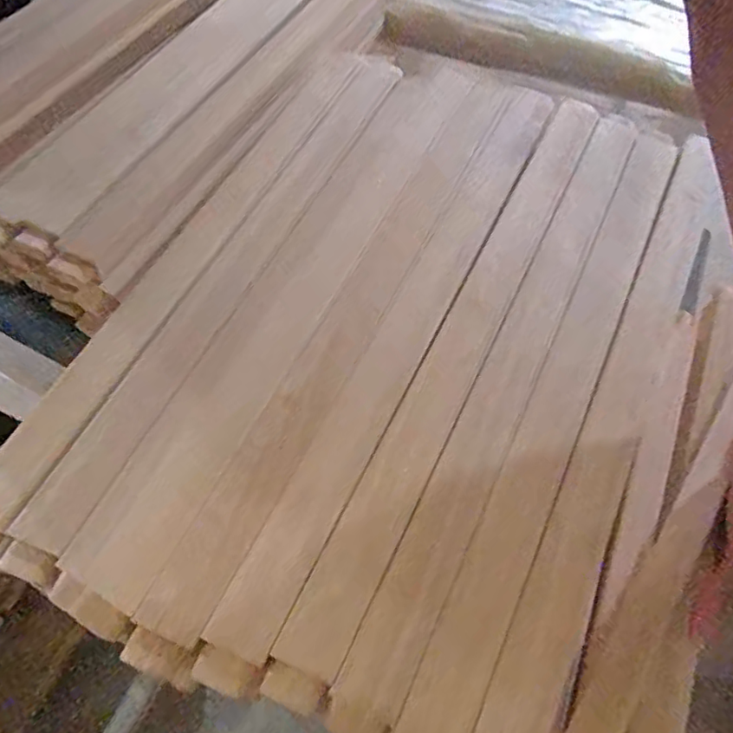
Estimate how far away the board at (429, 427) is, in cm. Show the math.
Edges: (584, 103), (300, 671)
Real size ≈ 36.9 cm
Apparent size = √((584 - 300)² + (671 - 103)²) = 635 px
Focal length ≈ 530 px
Distance = focal length × real size / apparent size = 530 × 36.9 / 635 = 30.8 cm
